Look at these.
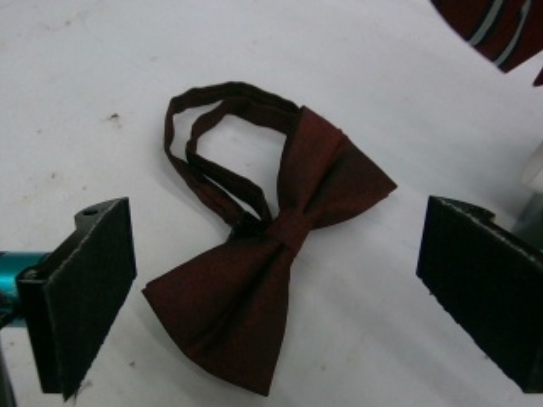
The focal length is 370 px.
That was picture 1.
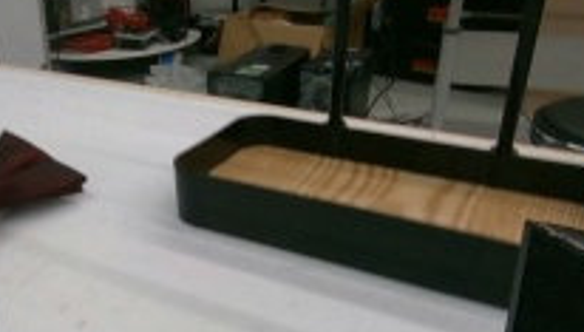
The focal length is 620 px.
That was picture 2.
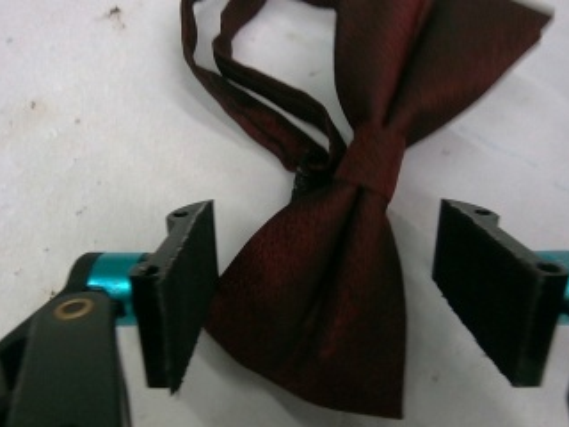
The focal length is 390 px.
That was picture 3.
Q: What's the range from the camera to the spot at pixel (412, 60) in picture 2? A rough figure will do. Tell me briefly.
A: Around 118 inches.
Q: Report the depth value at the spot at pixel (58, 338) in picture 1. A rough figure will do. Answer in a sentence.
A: I'd estimate 2 inches.
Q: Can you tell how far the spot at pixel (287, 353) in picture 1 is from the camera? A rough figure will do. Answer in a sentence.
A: It's about 6 inches away.
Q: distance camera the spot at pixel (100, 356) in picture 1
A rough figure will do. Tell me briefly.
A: 6 inches from the camera.
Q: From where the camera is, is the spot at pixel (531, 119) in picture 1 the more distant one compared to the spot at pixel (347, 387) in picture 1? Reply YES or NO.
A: YES
